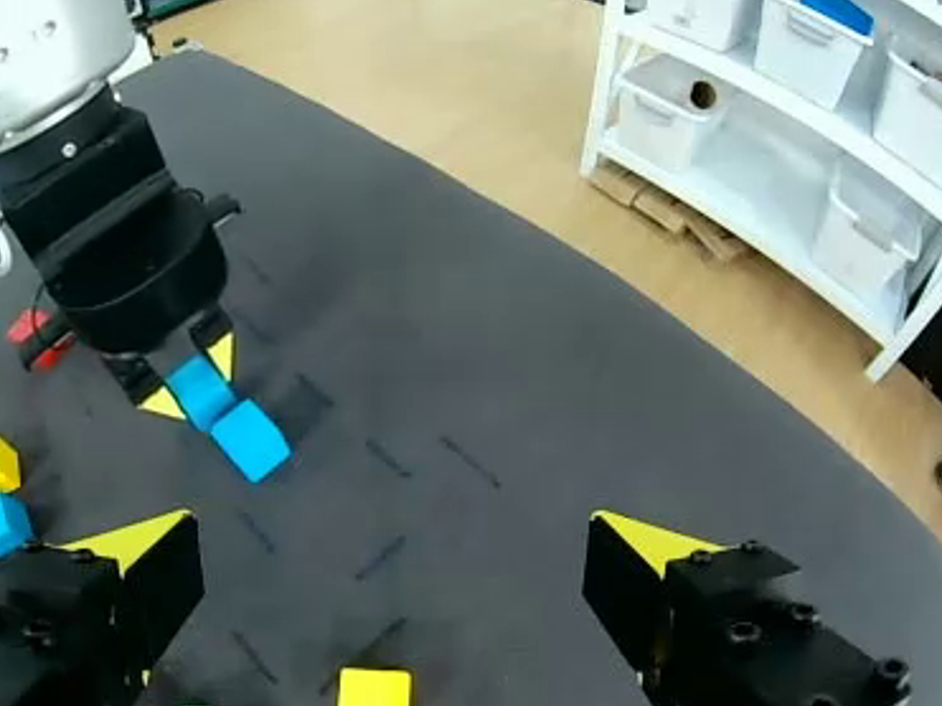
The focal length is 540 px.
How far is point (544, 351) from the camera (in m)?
0.342
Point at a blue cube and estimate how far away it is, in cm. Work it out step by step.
Location: (252, 440)
Edges: (229, 414), (275, 469)
Apparent span = sqrt((275 - 229)**2 + (469 - 414)**2) = 72 px
Physical span ~ 4.0 cm
Distance = focal length * physical span / apparent span = 540 * 4.0 / 72 = 30.0 cm
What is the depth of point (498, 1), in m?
2.589
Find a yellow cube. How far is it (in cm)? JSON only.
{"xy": [377, 694], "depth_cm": 19.6}
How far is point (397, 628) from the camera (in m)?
0.242
